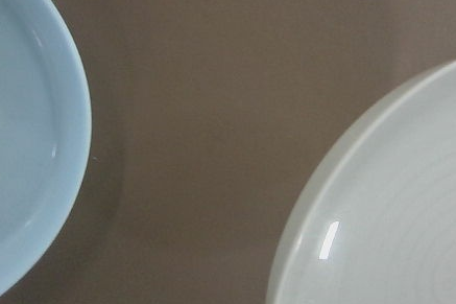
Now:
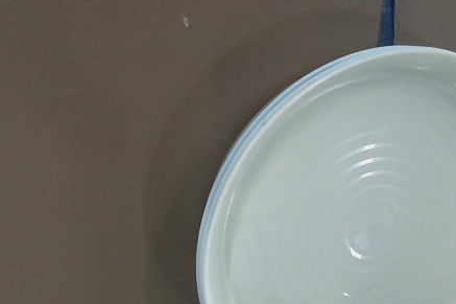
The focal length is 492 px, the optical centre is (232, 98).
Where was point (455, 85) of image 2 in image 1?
out of view
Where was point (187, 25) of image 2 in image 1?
out of view
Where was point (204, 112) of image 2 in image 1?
out of view
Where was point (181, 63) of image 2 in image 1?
out of view
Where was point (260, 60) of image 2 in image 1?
out of view
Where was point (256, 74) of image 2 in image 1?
out of view
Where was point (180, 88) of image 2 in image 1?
out of view
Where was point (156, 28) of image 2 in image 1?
out of view
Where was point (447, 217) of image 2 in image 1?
out of view
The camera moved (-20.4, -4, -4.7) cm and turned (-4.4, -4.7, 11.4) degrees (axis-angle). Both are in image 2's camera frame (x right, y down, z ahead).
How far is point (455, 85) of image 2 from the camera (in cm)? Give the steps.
Match in image 1: out of view, so can't triangulate
Estimated depth ~ 24.2 cm
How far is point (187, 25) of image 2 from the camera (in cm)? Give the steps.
Match in image 1: out of view, so can't triangulate
Estimated depth ~ 20.9 cm
